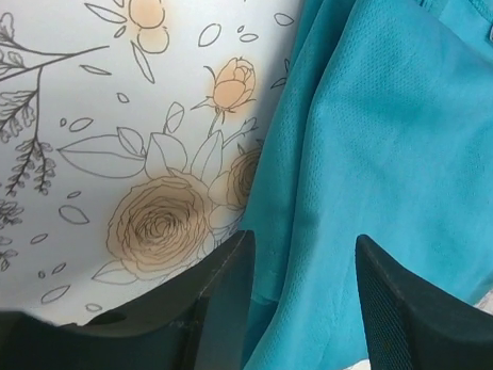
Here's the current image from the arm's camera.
Operator check: the teal shirt at pixel 414,134 left or right of TCP? Answer: The teal shirt at pixel 414,134 is positioned to the gripper's right.
Estimate depth: the teal shirt at pixel 414,134. [centimeters] No need to be exact. Answer: Measured from the camera, the teal shirt at pixel 414,134 is 19 cm away.
